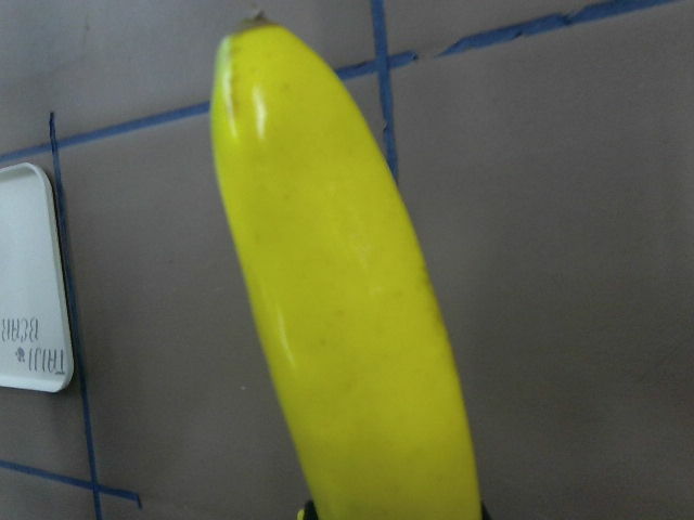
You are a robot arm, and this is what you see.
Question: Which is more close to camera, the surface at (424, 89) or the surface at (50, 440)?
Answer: the surface at (424, 89)

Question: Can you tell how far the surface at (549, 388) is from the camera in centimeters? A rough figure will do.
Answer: 35 centimeters

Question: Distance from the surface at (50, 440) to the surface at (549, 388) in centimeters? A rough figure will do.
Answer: 59 centimeters

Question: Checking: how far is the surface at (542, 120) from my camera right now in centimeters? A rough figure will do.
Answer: 33 centimeters

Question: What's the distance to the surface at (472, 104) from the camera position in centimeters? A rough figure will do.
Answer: 35 centimeters

